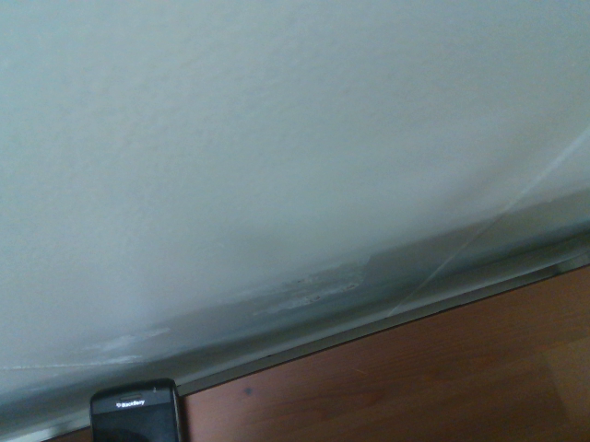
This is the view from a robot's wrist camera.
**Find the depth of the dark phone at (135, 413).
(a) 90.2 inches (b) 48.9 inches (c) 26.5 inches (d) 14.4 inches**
(d) 14.4 inches

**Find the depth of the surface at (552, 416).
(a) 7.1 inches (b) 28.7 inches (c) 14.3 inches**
(c) 14.3 inches

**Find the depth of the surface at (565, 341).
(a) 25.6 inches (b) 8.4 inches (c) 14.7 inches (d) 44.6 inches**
(c) 14.7 inches

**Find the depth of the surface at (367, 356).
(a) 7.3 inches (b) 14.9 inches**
(b) 14.9 inches

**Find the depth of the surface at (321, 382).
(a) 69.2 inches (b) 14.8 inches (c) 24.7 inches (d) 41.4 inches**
(b) 14.8 inches

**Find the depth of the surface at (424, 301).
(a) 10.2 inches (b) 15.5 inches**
(b) 15.5 inches

